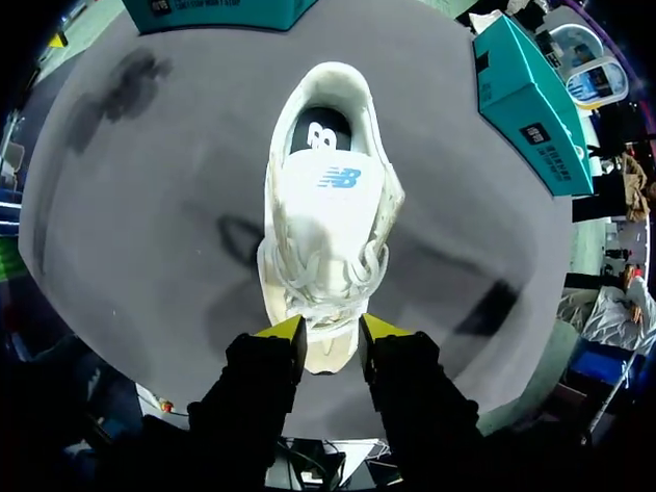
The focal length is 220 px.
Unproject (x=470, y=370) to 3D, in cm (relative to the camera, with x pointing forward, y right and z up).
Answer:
(29.9, 26.3, -23.7)

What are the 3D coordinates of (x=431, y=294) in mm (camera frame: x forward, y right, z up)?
(271, 140, -68)

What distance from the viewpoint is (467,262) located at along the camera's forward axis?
280 millimetres

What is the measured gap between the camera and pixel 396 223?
0.257m

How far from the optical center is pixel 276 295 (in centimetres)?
17.6

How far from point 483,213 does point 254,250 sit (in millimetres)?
335

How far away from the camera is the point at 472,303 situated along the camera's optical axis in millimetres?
287

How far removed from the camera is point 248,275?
23.0 cm

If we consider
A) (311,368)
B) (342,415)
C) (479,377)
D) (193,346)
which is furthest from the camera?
(479,377)

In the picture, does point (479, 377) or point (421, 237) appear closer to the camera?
point (421, 237)

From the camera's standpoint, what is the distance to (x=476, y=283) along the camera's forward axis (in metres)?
0.286

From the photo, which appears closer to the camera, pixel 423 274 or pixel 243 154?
pixel 243 154

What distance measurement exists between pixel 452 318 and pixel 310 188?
28.4cm

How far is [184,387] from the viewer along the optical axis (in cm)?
21.7

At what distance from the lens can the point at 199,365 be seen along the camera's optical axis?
0.726 feet

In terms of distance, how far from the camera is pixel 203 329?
0.222m

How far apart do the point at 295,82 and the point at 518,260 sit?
483 millimetres

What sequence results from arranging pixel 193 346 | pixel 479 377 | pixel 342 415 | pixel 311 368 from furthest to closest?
1. pixel 479 377
2. pixel 342 415
3. pixel 193 346
4. pixel 311 368

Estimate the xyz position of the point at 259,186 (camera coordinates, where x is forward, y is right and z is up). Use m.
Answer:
(0.228, -0.075, 0.064)

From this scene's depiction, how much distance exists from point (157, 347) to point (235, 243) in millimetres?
195

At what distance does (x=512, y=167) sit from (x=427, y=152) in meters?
0.225

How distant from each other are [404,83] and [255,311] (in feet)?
1.228

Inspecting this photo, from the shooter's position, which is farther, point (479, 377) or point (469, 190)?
point (479, 377)
